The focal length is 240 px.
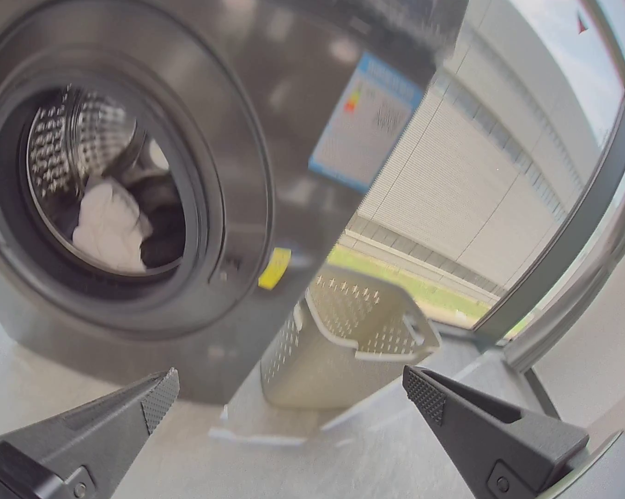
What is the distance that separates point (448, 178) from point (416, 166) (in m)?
0.153

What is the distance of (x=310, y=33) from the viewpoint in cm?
14.8

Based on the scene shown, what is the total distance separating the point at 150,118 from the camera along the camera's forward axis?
16.4 centimetres

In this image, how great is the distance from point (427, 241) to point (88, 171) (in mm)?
1142

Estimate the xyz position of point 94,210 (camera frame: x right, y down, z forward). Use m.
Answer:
(-0.431, -0.080, 0.361)

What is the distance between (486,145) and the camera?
0.785 m

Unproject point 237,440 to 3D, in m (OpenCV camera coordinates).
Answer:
(-0.168, 0.460, 0.463)

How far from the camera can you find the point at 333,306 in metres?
0.712

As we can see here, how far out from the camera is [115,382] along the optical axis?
0.384 m

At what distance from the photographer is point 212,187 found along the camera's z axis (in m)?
0.212

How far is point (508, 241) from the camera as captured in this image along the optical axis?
41.33 inches

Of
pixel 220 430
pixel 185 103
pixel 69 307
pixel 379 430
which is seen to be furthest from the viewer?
pixel 379 430

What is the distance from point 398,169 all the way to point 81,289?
905 mm

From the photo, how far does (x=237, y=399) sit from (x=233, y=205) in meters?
0.558

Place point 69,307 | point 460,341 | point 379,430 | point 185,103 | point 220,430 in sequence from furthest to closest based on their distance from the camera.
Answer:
point 460,341, point 379,430, point 220,430, point 69,307, point 185,103

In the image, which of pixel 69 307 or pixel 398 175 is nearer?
pixel 69 307

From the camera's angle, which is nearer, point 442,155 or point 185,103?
point 185,103

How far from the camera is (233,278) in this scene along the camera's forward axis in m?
0.272

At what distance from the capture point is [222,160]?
19.8 centimetres

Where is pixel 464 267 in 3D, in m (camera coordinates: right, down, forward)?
(0.741, 0.088, 1.081)

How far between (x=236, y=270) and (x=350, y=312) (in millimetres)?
546

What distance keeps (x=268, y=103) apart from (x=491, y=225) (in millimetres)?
1184

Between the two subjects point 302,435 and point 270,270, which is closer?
point 270,270
